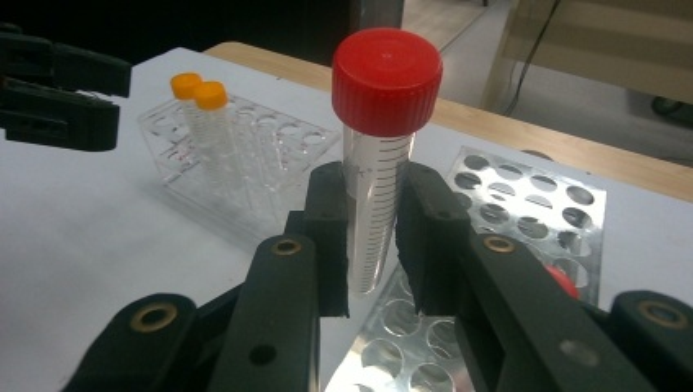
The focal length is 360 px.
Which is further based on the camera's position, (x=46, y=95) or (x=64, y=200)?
(x=64, y=200)

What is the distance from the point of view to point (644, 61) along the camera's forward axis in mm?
1214

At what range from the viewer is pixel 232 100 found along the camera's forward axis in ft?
1.067

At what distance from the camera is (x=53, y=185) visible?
34.0 cm

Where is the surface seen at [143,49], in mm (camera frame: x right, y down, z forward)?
(-632, -455, 1098)

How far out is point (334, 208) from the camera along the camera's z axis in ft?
0.268

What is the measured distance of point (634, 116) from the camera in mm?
1778

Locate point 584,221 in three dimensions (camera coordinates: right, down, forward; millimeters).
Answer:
(150, 16, 222)

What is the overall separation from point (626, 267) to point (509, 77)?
1479 millimetres

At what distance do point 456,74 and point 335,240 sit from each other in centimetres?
226.4

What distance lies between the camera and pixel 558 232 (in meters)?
0.215

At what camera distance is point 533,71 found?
6.944 feet

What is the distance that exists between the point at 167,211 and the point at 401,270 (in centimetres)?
23.1

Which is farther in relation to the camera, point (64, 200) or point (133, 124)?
point (133, 124)

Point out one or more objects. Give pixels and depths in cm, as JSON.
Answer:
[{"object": "red cap", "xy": [386, 80], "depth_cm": 5.5}]

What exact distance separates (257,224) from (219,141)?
8.4 centimetres

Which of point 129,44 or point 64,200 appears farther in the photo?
point 129,44

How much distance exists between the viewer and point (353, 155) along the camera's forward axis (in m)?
0.077
